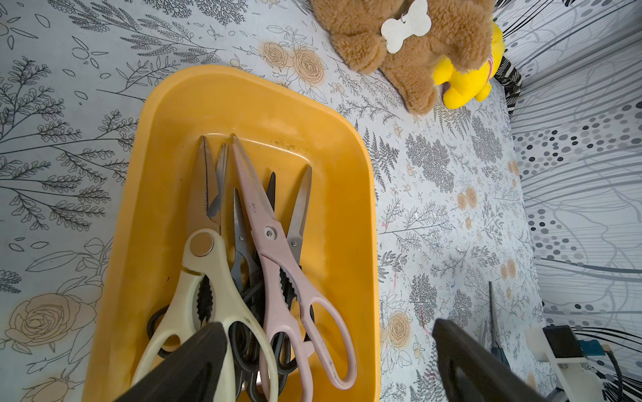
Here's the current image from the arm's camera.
<question>Tell me the distance from the viewpoint to the orange-yellow storage box at pixel (329, 243). Report lengths in inches. Leave out the unit.</question>
<answer>9.0</answer>
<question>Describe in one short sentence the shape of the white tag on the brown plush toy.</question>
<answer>It is shaped like a bone.</answer>
<question>Compute the norm of the vector from the spot at pixel (560, 76) to the orange-yellow storage box at pixel (329, 243). Report lengths in inches. Leave out the unit.</question>
<answer>31.4</answer>
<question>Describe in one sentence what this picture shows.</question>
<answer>A yellow bin holding several pairs of scissors sits on a floral-patterned fabric, with a brown plush toy and a bright yellow object near the top and dark gripper fingers at the bottom.</answer>
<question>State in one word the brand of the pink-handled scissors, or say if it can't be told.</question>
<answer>Unknown</answer>
<question>Guess how far the spot at pixel (350, 42) is from the lens. Report lengths in inches. Leave out the unit.</question>
<answer>10.8</answer>
